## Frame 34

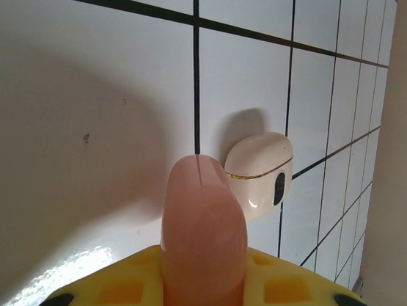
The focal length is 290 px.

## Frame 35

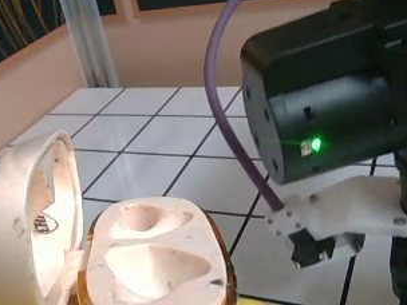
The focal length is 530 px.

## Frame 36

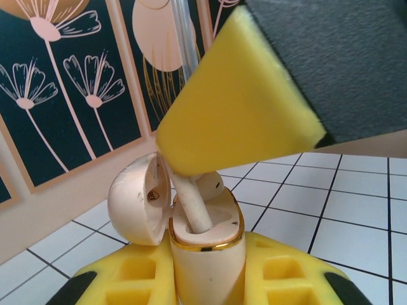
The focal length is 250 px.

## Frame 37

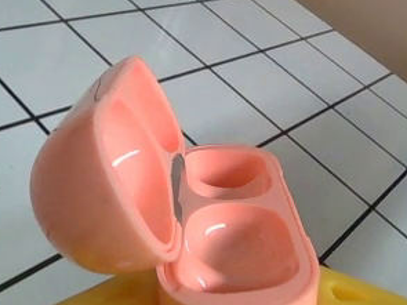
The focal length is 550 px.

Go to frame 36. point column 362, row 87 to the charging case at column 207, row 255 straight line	5.0 centimeters
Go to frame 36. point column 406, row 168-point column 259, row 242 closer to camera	point column 259, row 242
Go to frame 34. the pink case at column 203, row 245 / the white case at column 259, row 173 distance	8.7 centimeters
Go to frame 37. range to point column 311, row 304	6.9 centimeters
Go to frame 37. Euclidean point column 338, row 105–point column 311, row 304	53.3 centimeters
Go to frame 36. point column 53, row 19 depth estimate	52.6 centimeters
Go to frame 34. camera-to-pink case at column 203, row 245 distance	6.3 centimeters
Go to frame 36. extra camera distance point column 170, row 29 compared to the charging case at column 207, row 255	75.5 centimeters
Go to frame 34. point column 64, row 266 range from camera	9.4 centimeters
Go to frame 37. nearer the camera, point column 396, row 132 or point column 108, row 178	point column 108, row 178
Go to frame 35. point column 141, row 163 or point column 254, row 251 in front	point column 254, row 251
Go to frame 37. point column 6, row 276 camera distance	29.0 centimeters
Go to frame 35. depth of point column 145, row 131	71.3 centimeters
